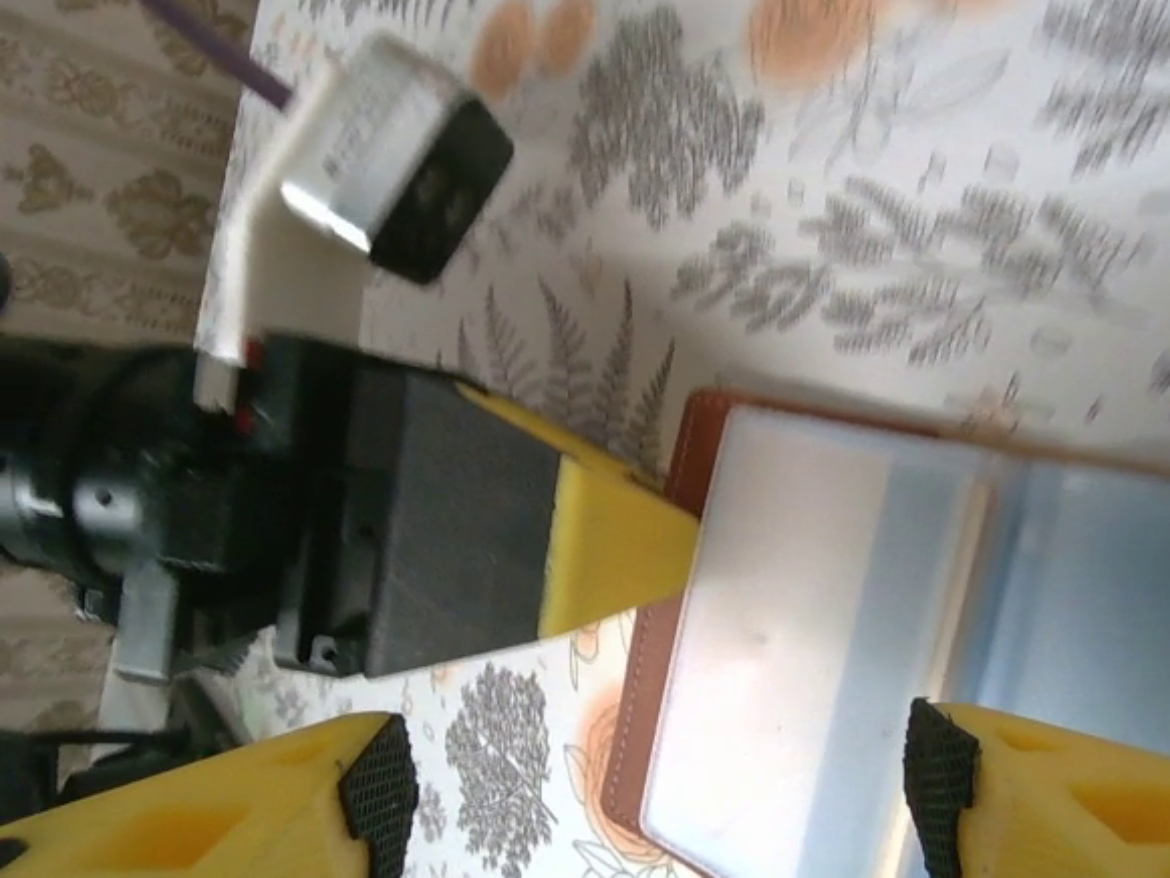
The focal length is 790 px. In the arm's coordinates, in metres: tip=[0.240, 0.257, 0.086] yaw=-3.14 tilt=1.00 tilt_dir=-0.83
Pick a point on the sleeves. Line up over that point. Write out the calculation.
Sleeves: at (826, 665)
Spot straight below the gripper: (919, 704)
Gap right in the image ≈ -0.018 m
Gap up in the image ≈ 0.006 m
Image right, in the arm's axes = (cos(yaw), sin(yaw)) = (cos(-3.14), sin(-3.14)) = (-1.000, -0.002)
Image up, in the arm's axes = (-sin(yaw), cos(yaw)) = (0.002, -1.000)
Move = gap right × image right + gap up × image up = -0.018 × (-1.000, -0.002) + 0.006 × (0.002, -1.000) = (0.018, -0.006) m
Target = tip + move = (0.240, 0.257) + (0.018, -0.006) = (0.258, 0.251) m
Distance to move = √(0.018² + (-0.006)²) = 0.019 m
Lined up before the move (within 0.02 m)? 0.019 < 0.02, so yes
